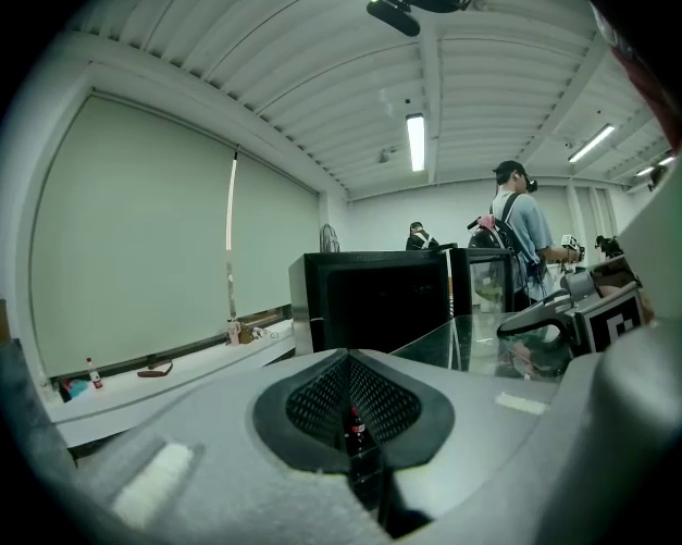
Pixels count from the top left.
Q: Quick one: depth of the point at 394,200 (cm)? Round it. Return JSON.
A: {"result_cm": 344}
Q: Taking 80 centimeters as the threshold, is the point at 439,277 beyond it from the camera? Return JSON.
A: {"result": false}
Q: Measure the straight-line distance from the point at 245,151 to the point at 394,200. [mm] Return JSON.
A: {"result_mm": 3039}
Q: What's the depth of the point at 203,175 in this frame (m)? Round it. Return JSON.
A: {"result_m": 1.21}
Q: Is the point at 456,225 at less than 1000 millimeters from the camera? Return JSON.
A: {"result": false}
